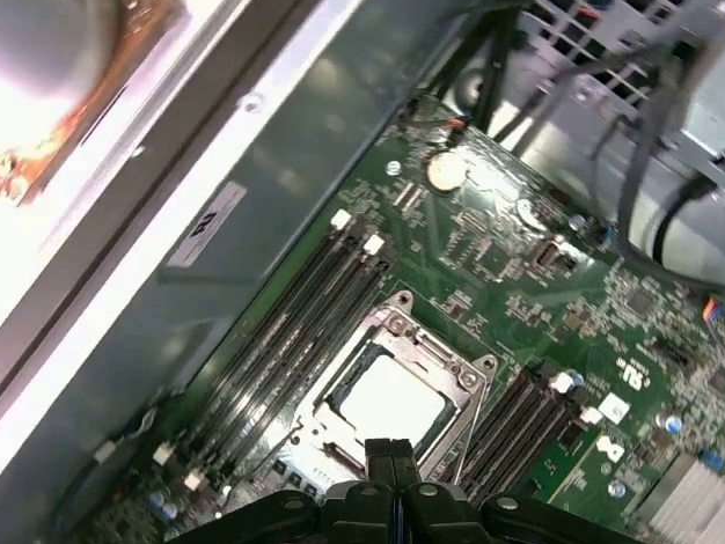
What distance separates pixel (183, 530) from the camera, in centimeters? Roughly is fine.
around 24 centimeters
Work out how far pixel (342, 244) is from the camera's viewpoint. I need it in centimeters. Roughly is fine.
around 24 centimeters
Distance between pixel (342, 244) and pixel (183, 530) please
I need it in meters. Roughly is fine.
around 0.17 meters
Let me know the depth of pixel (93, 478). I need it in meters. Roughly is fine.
around 0.20 meters
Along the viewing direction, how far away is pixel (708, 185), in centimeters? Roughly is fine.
around 25 centimeters
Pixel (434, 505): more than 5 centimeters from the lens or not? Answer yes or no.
yes
